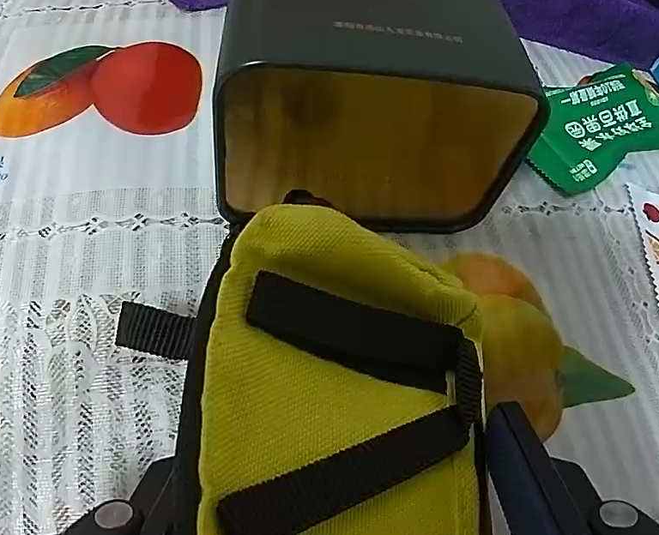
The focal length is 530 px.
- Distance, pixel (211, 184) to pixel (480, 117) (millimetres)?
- About 84mm, straight-line.
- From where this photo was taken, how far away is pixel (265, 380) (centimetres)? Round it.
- Looks like 9cm.
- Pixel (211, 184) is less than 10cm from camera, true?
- nope
